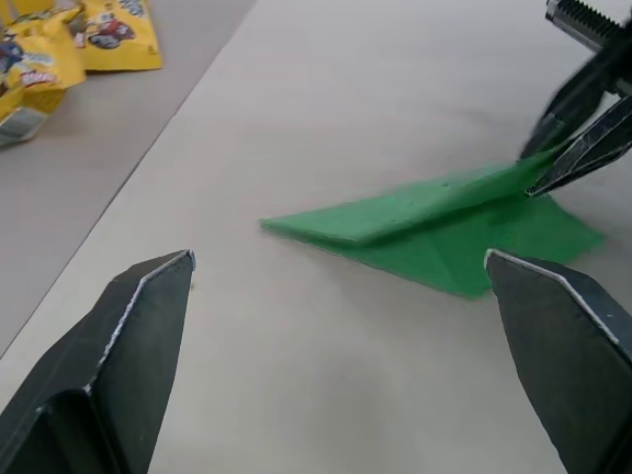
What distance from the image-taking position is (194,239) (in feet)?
0.702

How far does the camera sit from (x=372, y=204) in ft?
0.725

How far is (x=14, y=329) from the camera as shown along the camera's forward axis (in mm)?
184

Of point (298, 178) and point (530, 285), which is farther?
point (298, 178)

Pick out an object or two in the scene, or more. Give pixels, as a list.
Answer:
- paper (439, 217)

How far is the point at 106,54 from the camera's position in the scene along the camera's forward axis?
12.41 inches

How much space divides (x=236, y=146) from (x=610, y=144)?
0.630 ft

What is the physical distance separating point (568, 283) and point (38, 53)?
0.988ft

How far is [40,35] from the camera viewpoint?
0.271 meters

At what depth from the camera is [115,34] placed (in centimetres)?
33.2

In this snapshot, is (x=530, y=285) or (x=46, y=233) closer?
(x=530, y=285)

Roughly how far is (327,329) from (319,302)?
0.014 metres

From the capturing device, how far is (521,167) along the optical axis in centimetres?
19.0

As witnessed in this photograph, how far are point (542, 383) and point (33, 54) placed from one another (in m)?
0.303

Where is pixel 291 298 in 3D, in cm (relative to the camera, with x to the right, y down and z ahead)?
(-1.1, 2.7, 18.7)

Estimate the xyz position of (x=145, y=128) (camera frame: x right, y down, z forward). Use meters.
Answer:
(-0.113, -0.072, 0.284)

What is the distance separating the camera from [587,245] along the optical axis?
207 mm

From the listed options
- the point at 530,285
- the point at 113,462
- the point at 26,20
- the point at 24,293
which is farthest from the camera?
the point at 26,20
